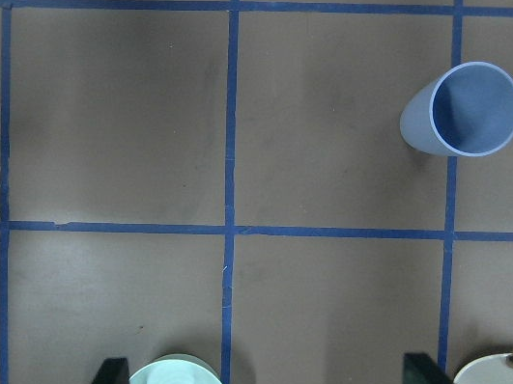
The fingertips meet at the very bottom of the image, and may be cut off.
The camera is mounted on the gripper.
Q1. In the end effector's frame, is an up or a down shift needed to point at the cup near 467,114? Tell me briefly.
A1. Move the gripper up.

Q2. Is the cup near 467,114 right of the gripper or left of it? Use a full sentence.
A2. Horizontally, the cup near 467,114 is offset from the gripper to the right.

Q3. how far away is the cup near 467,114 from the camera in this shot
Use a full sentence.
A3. The camera is separated from the cup near 467,114 by 447 mm.

